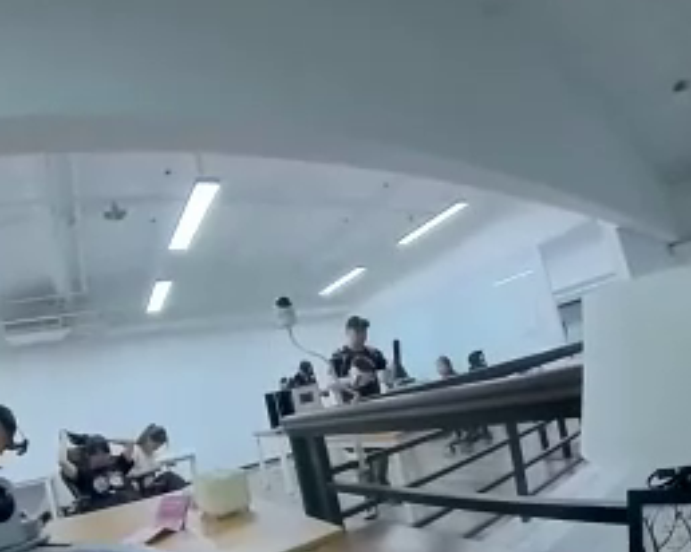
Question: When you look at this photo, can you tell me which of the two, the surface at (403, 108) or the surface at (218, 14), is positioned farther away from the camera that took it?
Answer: surface at (403, 108)

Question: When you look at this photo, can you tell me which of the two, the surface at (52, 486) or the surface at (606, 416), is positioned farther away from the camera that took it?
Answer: surface at (52, 486)

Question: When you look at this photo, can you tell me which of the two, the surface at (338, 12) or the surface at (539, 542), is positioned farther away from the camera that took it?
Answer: surface at (338, 12)

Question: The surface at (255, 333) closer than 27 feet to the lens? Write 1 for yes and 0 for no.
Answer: 1

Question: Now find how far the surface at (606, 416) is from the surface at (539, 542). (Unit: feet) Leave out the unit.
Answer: 6

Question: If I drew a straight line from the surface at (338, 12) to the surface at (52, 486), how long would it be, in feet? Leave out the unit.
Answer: 19

